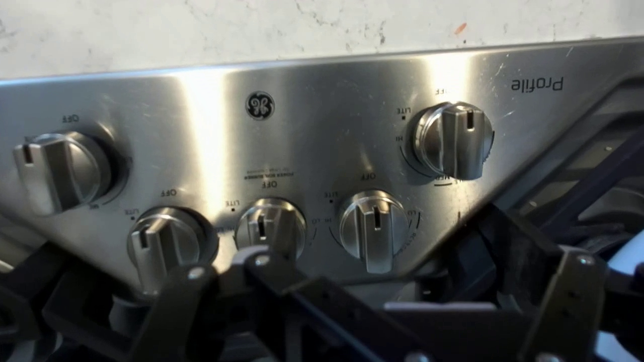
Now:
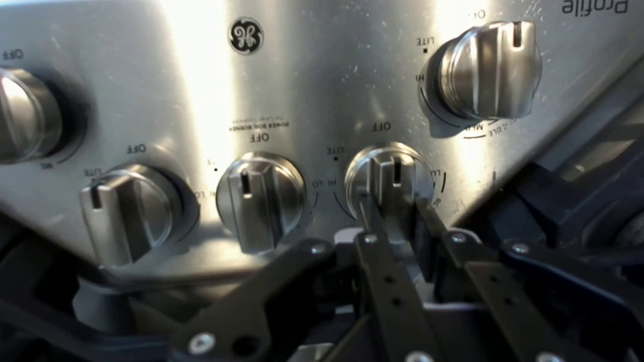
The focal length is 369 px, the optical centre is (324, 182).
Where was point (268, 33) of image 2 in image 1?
[278, 104]
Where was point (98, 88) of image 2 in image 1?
[139, 145]
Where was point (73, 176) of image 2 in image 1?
[115, 215]
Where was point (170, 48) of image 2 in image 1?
[199, 115]
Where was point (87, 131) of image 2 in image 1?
[129, 179]
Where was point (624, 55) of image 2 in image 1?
[561, 122]
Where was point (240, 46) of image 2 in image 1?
[255, 113]
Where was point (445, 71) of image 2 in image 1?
[418, 135]
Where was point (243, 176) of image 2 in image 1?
[260, 223]
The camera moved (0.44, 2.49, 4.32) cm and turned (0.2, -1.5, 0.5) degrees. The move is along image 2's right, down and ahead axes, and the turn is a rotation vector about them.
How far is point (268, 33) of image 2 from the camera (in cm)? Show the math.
Match in image 1: (278, 104)
Lens distortion: small
Corrected for the turn = (278, 104) rotated by (-0.2, 1.5, -0.5) degrees = (287, 106)
Disparity in y = 106 − 33 = 73 px
Pixels from centre = 106 − 182 = -76 px
Depth = (focal length × move down − pixels from centre × move ahead) / disparity = (369 × 2.49 − (-76) × 4.32) / 73 = (918.81 − (-328.32)) / 73 = 1247.13 / 73 = 17.1 cm
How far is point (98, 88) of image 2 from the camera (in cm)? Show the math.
Match in image 1: (139, 145)
Lens distortion: small
Corrected for the turn = (139, 145) rotated by (-0.2, 1.5, -0.5) degrees = (151, 148)
Disparity in y = 148 − 88 = 60 px
Pixels from centre = 148 − 182 = -34 px
Depth = (focal length × move down − pixels from centre × move ahead) / disparity = (369 × 2.49 − (-34) × 4.32) / 60 = (918.81 − (-146.88)) / 60 = 1065.69 / 60 = 17.8 cm
